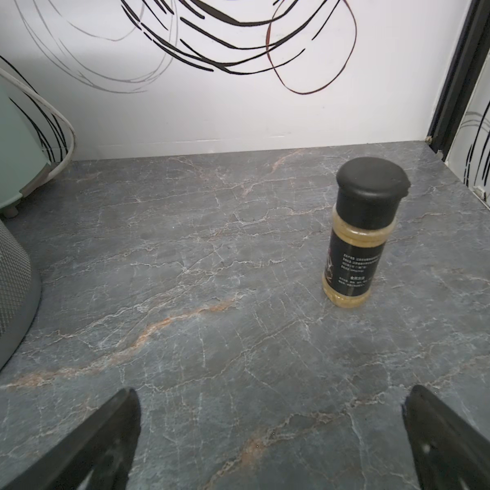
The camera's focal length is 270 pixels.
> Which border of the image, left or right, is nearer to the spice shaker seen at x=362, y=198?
right
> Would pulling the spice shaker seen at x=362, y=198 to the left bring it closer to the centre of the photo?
yes
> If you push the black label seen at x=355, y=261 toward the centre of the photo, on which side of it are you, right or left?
right
